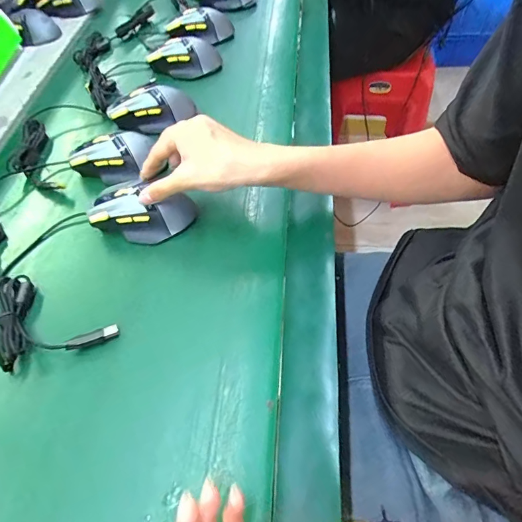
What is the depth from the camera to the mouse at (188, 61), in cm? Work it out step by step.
Opposite edges: (146, 62), (220, 54)
Real size parallel to the image plane ≈ 11.9 cm
Size in the image = √((220 − 146)² + (62 − 54)²) = 74 px
Focal length ≈ 400 px
Distance from the camera = focal length × real size / size in the image = 400 × 11.9 / 74 = 64.3 cm
